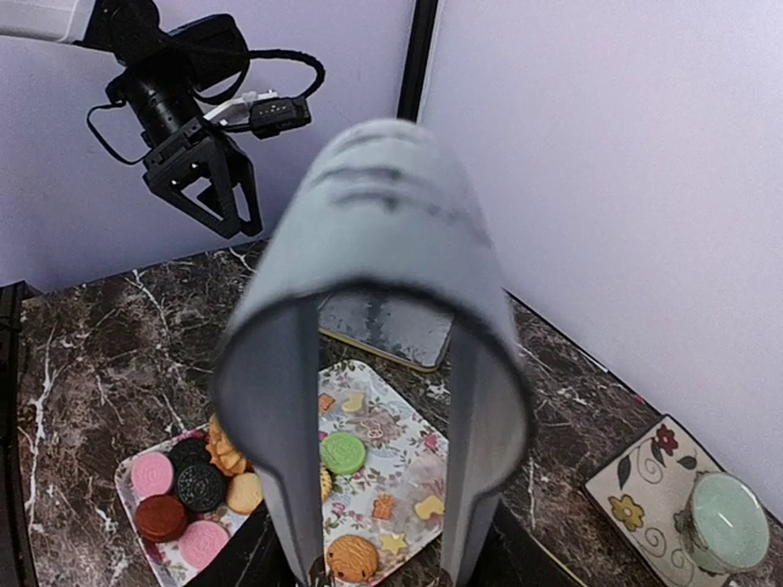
Question: Turning the picture a quarter turn clockwise, is the pink cookie @ (x=204, y=538) then above or below the tan cookie @ (x=351, y=555)?
Answer: Above.

Question: If we keep only the pixel columns to the left of the green cookie @ (x=344, y=453)'s center, is the pink cookie @ (x=204, y=538)'s center kept?
Answer: Yes.

